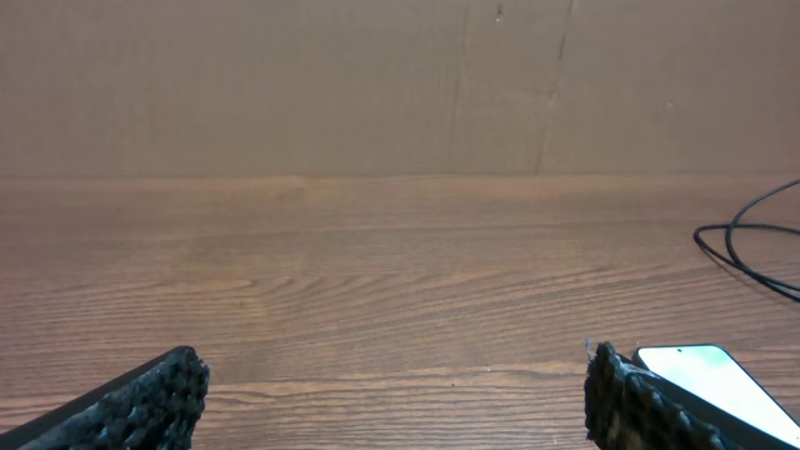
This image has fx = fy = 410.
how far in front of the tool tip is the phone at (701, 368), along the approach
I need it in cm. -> 15.7 centimeters
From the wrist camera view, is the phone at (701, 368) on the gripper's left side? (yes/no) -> no
